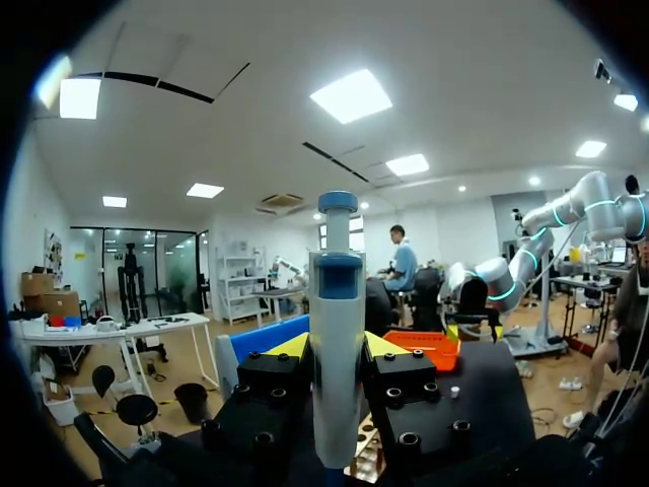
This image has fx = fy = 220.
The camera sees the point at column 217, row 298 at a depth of 14.2 feet.
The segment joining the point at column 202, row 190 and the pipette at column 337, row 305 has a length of 13.3 feet.
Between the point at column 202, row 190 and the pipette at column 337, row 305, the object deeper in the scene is the point at column 202, row 190.
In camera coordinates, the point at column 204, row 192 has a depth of 10.7 feet.
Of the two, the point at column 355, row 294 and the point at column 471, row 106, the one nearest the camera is the point at column 355, row 294.
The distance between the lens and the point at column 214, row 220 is 14.4 feet.
